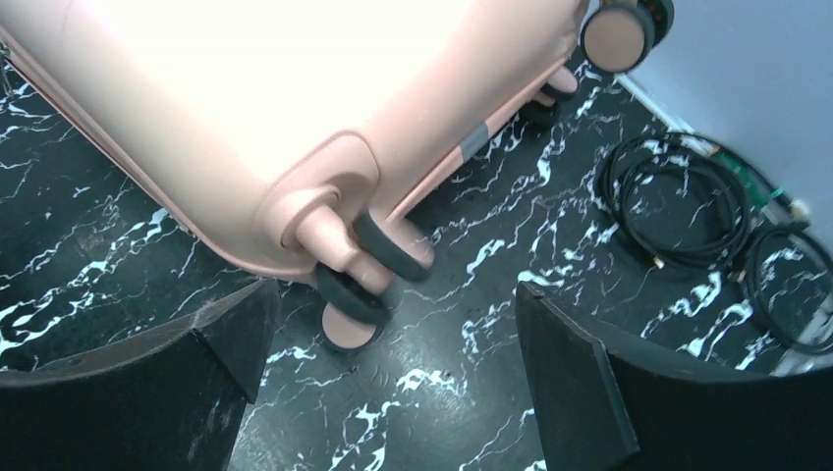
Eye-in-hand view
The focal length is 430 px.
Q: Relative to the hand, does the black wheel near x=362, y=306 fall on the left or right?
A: left
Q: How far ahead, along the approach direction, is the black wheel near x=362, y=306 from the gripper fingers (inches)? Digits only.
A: 1.8
